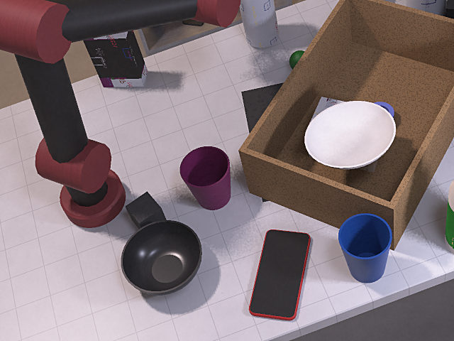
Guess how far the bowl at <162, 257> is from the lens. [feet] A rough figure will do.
4 feet.
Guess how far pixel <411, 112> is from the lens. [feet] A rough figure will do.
5 feet.
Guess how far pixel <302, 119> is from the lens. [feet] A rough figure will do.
5 feet.
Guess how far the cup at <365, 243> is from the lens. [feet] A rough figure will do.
4 feet.
